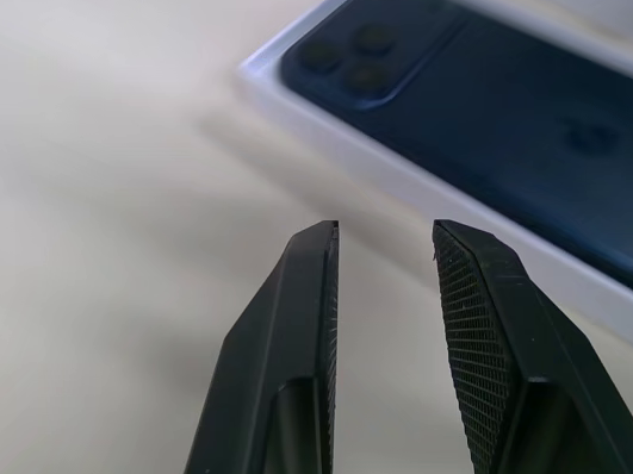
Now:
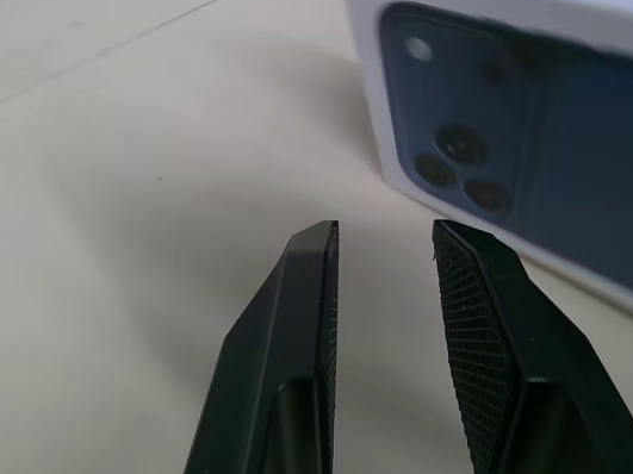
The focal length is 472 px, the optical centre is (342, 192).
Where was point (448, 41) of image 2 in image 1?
moved
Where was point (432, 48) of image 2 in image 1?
moved
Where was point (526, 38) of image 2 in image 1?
moved
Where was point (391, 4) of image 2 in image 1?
moved
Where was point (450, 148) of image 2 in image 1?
moved
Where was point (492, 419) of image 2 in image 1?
on the gripper
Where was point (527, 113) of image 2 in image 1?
moved
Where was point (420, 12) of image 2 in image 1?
moved
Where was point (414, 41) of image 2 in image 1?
moved
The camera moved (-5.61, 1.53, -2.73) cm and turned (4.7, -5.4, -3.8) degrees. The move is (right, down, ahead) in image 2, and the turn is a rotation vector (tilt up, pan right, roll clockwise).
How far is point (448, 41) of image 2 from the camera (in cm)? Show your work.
Match in image 1: it moved, so can't triangulate
Depth by eye ≈ 10.1 cm
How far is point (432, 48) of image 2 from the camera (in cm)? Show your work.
Match in image 1: it moved, so can't triangulate
Depth by eye ≈ 10.5 cm
